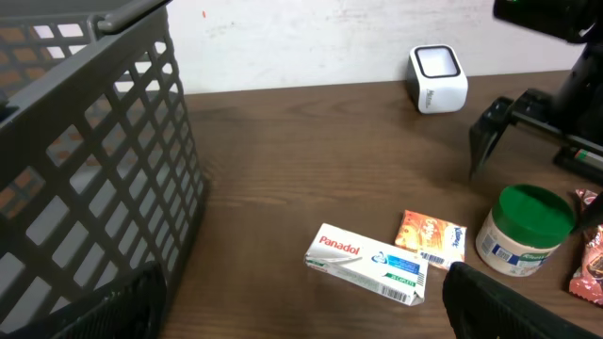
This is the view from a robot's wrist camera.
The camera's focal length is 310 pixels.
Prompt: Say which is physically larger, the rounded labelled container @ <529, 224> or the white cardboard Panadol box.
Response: The white cardboard Panadol box

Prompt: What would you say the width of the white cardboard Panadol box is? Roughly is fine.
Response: Approximately 5 centimetres

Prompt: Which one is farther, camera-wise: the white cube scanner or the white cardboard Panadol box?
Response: The white cube scanner

